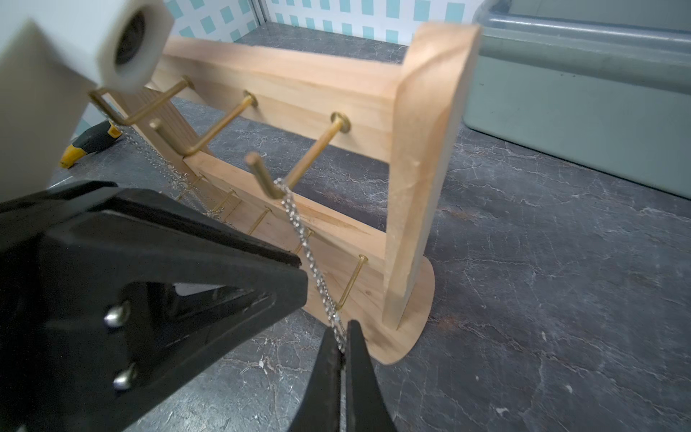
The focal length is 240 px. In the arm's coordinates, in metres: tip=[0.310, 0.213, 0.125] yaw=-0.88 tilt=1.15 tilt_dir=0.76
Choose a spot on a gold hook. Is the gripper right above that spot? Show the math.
Gold hook: pixel (261, 175)
Spot straight below the gripper: (363, 381)
Offset right in the picture ~ -0.006 m
Offset up in the picture ~ 0.016 m
Picture right, in the arm's axes = (cos(yaw), sin(yaw)) = (cos(-0.88), sin(-0.88)) = (0.637, -0.771)
Picture up, in the arm's axes = (-sin(yaw), cos(yaw)) = (0.771, 0.637)
Move = offset right * picture right + offset up * picture up = -0.006 * (0.637, -0.771) + 0.016 * (0.771, 0.637) = (0.009, 0.015) m
Target = tip + move = (0.310, 0.213) + (0.009, 0.015) = (0.319, 0.228) m
Distance to move = sqrt(0.009**2 + 0.015**2) = 0.017 m
Lined up (within 0.02 m)? 0.017 < 0.02, so yes
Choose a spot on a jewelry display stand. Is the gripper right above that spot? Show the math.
Jewelry display stand: pixel (423, 169)
Spot straight below the gripper: (363, 381)
Offset right in the picture ~ 0.030 m
Offset up in the picture ~ 0.026 m
Picture right, in the arm's axes = (cos(yaw), sin(yaw)) = (cos(-0.88), sin(-0.88)) = (0.637, -0.771)
Picture up, in the arm's axes = (-sin(yaw), cos(yaw)) = (0.771, 0.637)
Move = offset right * picture right + offset up * picture up = 0.030 * (0.637, -0.771) + 0.026 * (0.771, 0.637) = (0.039, -0.007) m
Target = tip + move = (0.310, 0.213) + (0.039, -0.007) = (0.349, 0.206) m
Distance to move = sqrt(0.039**2 + (-0.007)**2) = 0.040 m
Lined up (within 0.02 m)? 0.040 >= 0.02, so no
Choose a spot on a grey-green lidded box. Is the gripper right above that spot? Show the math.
Grey-green lidded box: pixel (579, 112)
Spot straight below the gripper: (363, 381)
Offset right in the picture ~ 0.208 m
Offset up in the picture ~ 0.176 m
Picture right, in the arm's axes = (cos(yaw), sin(yaw)) = (cos(-0.88), sin(-0.88)) = (0.637, -0.771)
Picture up, in the arm's axes = (-sin(yaw), cos(yaw)) = (0.771, 0.637)
Move = offset right * picture right + offset up * picture up = 0.208 * (0.637, -0.771) + 0.176 * (0.771, 0.637) = (0.268, -0.048) m
Target = tip + move = (0.310, 0.213) + (0.268, -0.048) = (0.578, 0.165) m
Distance to move = sqrt(0.268**2 + (-0.048)**2) = 0.272 m
Lined up (within 0.02 m)? 0.272 >= 0.02, so no
